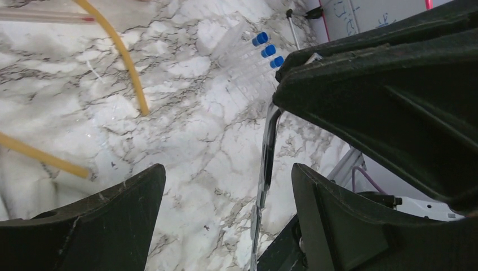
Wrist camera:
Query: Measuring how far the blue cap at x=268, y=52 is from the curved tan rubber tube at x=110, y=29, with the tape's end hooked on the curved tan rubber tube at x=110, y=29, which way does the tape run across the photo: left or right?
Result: right
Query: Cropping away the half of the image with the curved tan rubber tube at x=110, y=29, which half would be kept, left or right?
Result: right
